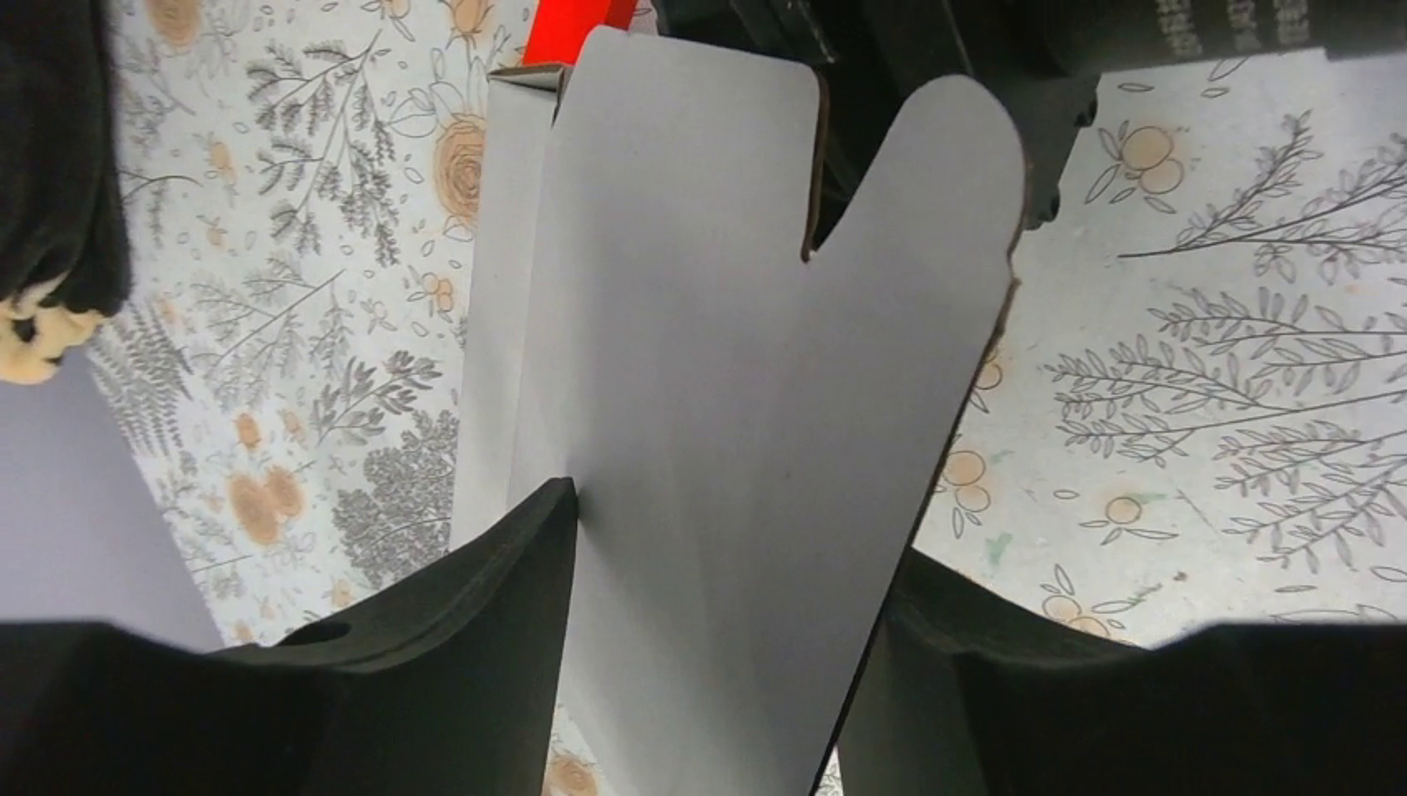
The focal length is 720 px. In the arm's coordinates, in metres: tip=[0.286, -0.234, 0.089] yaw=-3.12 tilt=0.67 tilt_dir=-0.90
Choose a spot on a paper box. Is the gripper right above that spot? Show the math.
Paper box: pixel (720, 372)
Going straight down, the gripper lands at: (696, 495)
Gap right in the image ≈ 0.018 m
Gap up in the image ≈ 0.037 m
Image right, in the arm's axes = (cos(yaw), sin(yaw)) = (cos(-3.12), sin(-3.12)) = (-1.000, -0.022)
Image up, in the arm's axes = (-sin(yaw), cos(yaw)) = (0.022, -1.000)
Move = gap right × image right + gap up × image up = 0.018 × (-1.000, -0.022) + 0.037 × (0.022, -1.000) = (-0.017, -0.037) m
New position = tip + move = (0.286, -0.234) + (-0.017, -0.037) = (0.269, -0.271) m
Length of the move = √((-0.017)² + (-0.037)²) = 0.041 m
Lined up (within 0.02 m)? 0.041 ≥ 0.02, so no
